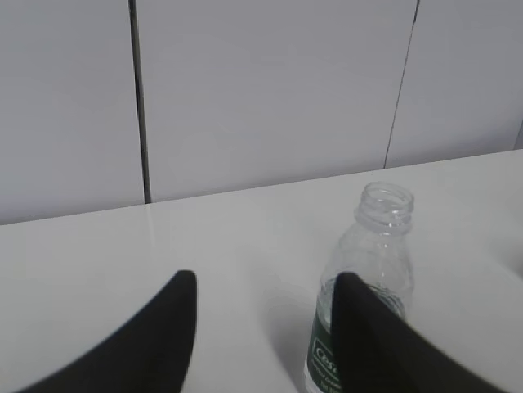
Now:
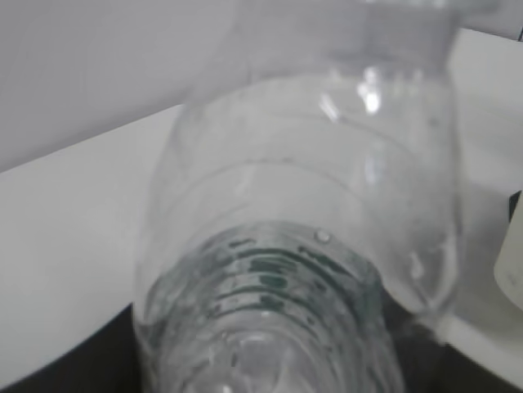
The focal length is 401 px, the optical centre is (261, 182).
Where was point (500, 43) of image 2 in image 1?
out of view
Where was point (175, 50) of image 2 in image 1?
[338, 140]
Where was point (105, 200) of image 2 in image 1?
[277, 224]
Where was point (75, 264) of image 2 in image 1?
[258, 253]
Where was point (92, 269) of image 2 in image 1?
[267, 258]
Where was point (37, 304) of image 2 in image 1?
[237, 266]
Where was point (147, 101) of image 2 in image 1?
[310, 170]
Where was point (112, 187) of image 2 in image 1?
[281, 217]
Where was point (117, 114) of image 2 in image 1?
[289, 174]
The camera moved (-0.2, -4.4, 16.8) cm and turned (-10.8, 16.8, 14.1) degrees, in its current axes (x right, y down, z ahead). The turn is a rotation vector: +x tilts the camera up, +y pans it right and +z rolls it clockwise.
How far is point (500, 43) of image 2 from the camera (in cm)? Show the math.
Same point in image 1: out of view, so can't triangulate
Depth ≈ 62.8 cm
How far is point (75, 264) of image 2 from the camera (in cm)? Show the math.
Same point in image 1: (258, 253)
Lens distortion: small
With the camera's turn undone = (258, 253) rotated by (10.8, -16.8, -14.1) degrees = (147, 192)
Shift in x = 147 − 75 = 72 px
Pixels from centre = 147 − 261 = -114 px
Depth = (focal length × move right − pixels from centre × move ahead) / shift = (401 × (-0.2) − (-114) × 16.8) / 72 = (-80.2 − (-1915.2)) / 72 = 1835 / 72 = 25.5 cm
